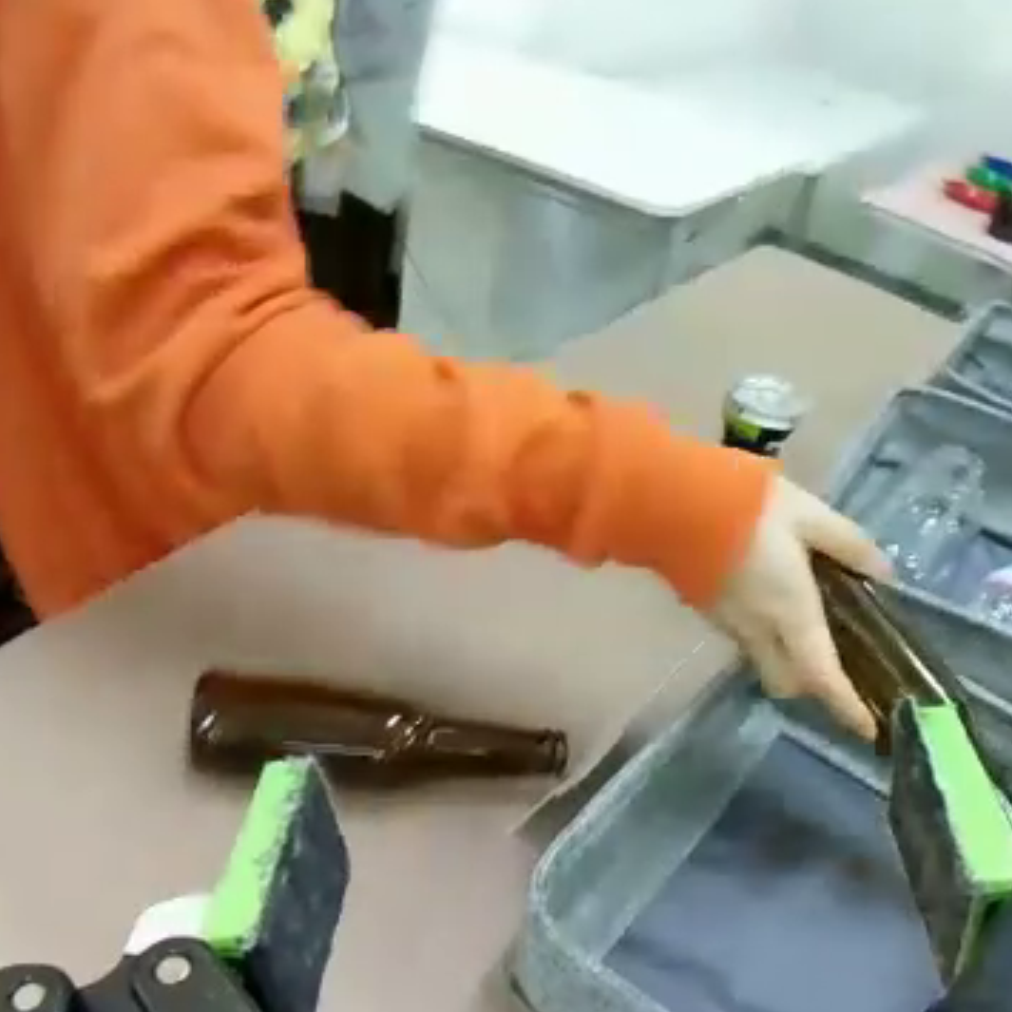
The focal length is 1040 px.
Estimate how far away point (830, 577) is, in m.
0.512
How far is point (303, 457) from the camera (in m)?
0.467
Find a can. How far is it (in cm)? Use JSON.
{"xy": [762, 411], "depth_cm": 67.3}
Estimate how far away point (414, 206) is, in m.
2.408
